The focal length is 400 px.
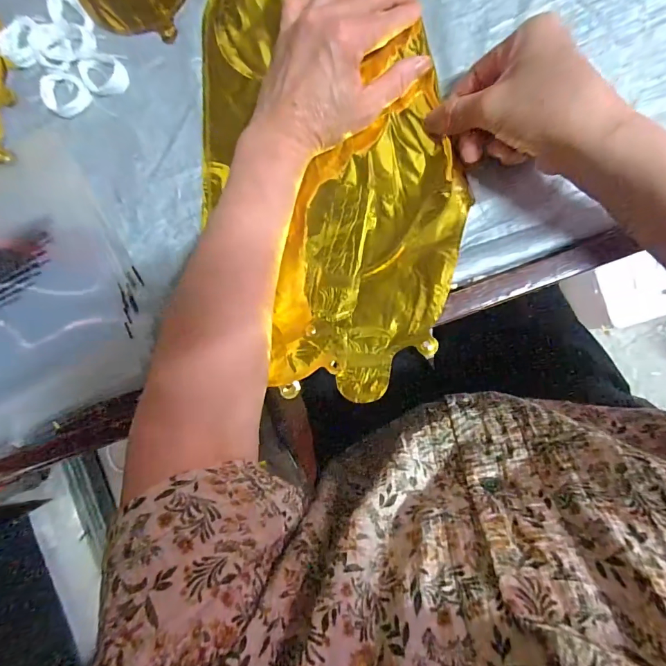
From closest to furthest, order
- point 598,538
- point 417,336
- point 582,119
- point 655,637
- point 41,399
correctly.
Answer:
point 655,637
point 598,538
point 582,119
point 417,336
point 41,399

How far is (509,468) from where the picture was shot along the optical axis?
271 mm

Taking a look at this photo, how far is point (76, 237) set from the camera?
1.149 ft

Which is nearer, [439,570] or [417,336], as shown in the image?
[439,570]

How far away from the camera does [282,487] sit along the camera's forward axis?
0.855 ft

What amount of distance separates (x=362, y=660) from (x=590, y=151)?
29.8 cm

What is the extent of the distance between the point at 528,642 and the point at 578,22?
420 mm

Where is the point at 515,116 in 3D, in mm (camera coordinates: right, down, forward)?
(116, -138, 252)

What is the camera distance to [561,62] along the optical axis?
0.236m

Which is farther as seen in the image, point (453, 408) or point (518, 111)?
point (453, 408)

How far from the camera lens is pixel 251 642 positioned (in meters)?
0.176

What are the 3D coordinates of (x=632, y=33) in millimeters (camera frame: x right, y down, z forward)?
(235, -235, 310)

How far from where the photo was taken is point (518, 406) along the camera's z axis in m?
0.322

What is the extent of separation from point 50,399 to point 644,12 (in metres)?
0.574

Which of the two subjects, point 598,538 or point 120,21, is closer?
point 598,538

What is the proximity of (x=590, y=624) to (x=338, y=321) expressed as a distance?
0.226 metres

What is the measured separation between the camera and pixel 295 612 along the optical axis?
0.683ft

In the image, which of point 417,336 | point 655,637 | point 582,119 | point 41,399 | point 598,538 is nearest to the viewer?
point 655,637

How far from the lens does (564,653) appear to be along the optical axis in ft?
0.514

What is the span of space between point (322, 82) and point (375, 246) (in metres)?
0.125

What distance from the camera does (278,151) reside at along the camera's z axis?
0.953ft

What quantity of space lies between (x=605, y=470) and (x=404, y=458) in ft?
0.407

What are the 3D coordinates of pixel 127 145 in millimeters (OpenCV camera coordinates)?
(-180, -165, 348)
